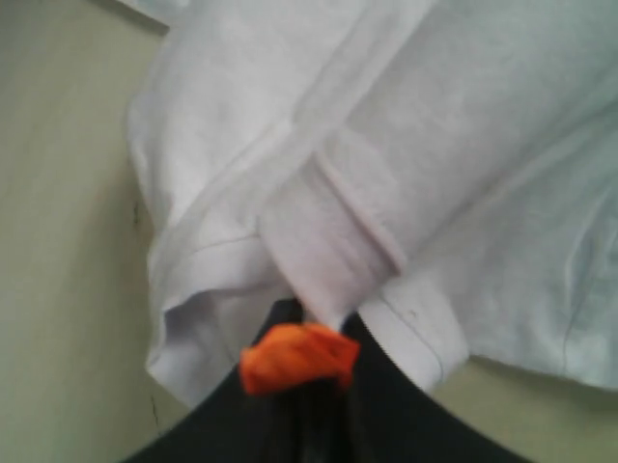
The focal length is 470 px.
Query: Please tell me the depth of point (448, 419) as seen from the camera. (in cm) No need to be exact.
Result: 7 centimetres.
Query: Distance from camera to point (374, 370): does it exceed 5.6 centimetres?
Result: Yes.
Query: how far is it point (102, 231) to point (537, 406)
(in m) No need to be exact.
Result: 0.24 metres.
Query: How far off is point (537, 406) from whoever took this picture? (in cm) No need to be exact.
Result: 23 centimetres.
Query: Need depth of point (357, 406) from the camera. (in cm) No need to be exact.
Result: 7 centimetres.
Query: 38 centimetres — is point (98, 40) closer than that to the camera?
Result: Yes.
